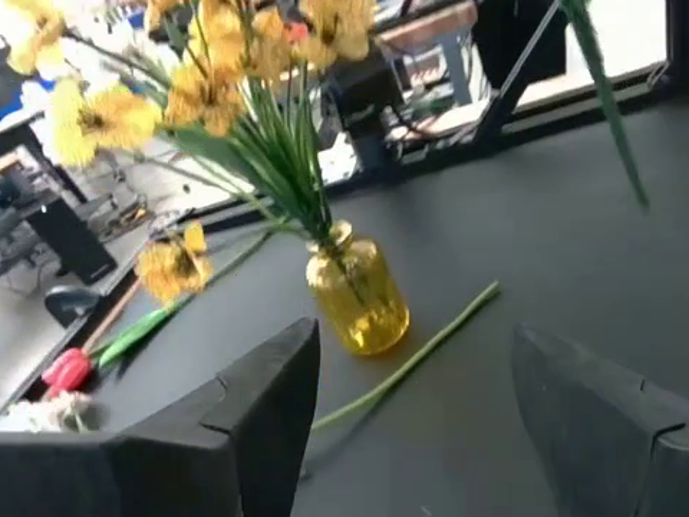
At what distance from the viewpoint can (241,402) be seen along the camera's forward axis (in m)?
0.07

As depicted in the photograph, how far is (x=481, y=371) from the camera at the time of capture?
12.03 inches

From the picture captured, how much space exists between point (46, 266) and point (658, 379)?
4.47 metres

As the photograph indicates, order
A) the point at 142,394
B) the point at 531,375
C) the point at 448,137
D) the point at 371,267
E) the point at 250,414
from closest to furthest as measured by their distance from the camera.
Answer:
the point at 250,414 < the point at 531,375 < the point at 371,267 < the point at 142,394 < the point at 448,137

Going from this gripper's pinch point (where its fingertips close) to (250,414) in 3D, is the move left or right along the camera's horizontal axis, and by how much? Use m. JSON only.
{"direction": "left", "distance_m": 0.031}

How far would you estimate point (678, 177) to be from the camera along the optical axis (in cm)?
38.0

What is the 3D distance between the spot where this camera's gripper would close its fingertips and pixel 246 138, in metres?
0.18

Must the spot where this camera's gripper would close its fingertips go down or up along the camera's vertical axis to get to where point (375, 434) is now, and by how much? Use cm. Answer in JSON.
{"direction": "down", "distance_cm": 9.5}

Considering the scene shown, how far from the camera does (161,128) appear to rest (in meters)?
0.22

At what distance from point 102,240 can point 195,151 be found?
4.12 m

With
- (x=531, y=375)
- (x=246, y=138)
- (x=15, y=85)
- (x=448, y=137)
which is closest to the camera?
(x=531, y=375)

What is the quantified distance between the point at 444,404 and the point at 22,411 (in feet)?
1.23

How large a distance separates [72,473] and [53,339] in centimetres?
338.4

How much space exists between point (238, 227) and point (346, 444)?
1.408 feet

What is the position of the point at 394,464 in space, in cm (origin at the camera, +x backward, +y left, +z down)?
(-27.9, -3.0, 12.5)

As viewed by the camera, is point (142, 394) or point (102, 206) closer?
point (142, 394)

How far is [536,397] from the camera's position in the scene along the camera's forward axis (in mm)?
88

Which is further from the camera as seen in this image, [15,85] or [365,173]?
[15,85]

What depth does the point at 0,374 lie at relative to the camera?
282.6 centimetres

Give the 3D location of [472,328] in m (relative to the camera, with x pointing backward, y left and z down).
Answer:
(-0.340, -0.096, 0.052)

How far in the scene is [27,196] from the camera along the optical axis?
3.51m

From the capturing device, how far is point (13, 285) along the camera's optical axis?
384.5 cm

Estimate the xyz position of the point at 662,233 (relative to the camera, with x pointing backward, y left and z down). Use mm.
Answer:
(-337, -243, -19)

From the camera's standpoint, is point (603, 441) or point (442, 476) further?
point (442, 476)

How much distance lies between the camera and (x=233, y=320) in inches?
19.08

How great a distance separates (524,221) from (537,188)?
56mm

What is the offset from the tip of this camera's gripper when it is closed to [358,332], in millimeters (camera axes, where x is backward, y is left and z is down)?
(-227, 8, 33)
